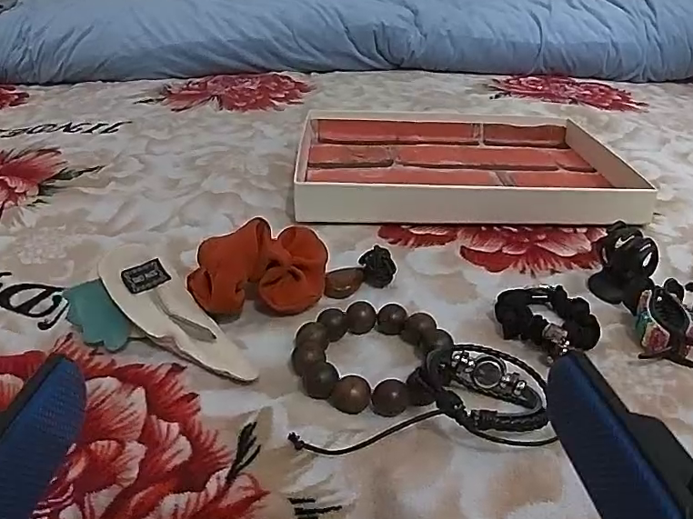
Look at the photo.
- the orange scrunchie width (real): 0.051 m
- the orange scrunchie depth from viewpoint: 0.343 m
